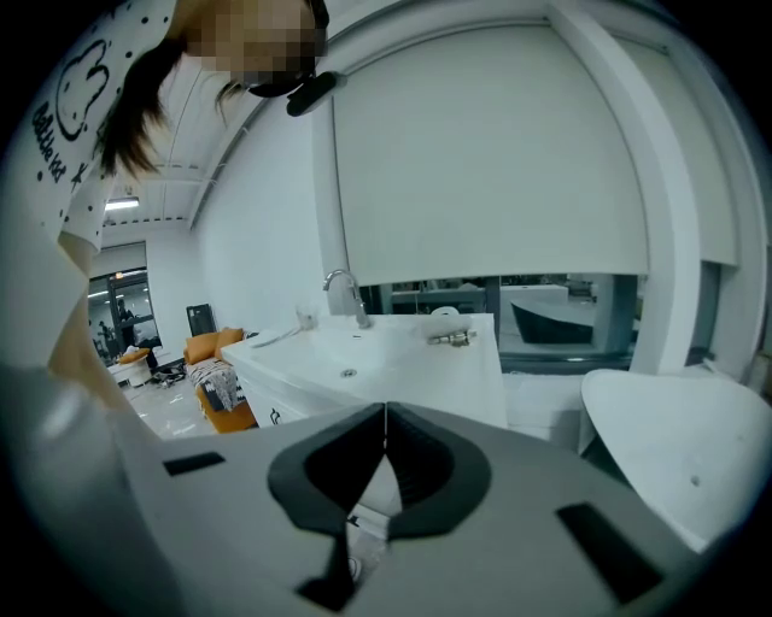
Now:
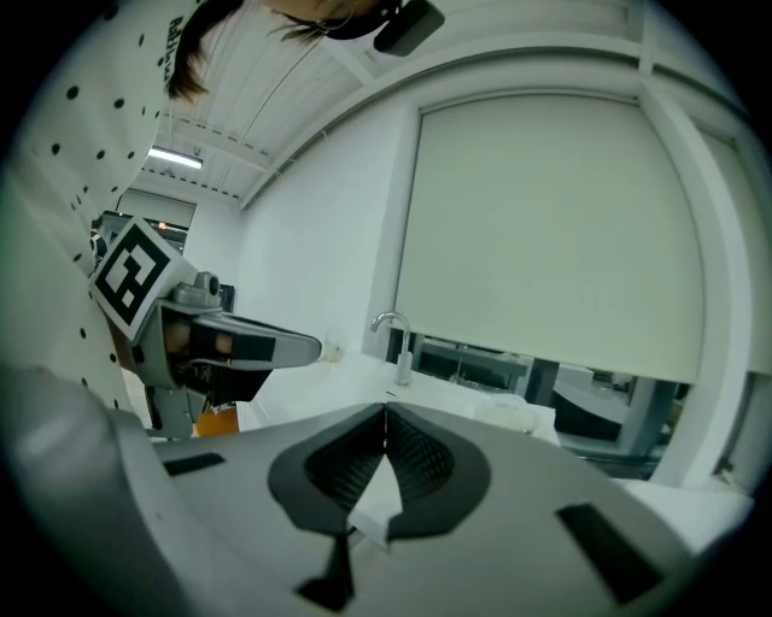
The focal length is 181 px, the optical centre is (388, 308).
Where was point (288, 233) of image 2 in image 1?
[239, 234]
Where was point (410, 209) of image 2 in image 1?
[339, 177]
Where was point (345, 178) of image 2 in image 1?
[274, 167]
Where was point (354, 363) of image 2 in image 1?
[328, 326]
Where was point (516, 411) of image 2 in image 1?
[449, 317]
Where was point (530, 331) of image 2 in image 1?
[464, 254]
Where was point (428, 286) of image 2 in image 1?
[371, 240]
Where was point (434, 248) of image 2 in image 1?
[367, 206]
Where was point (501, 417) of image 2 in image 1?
[439, 326]
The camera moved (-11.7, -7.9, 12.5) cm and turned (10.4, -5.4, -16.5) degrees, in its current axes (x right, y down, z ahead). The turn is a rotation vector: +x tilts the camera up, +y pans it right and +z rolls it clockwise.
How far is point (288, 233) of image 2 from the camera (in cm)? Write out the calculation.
In image 1: (239, 234)
Lens distortion: too large to triangulate
Depth by eye ≈ 140.3 cm
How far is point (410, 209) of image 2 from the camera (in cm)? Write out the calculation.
In image 1: (339, 177)
Lens distortion: too large to triangulate
Depth by eye ≈ 95.8 cm
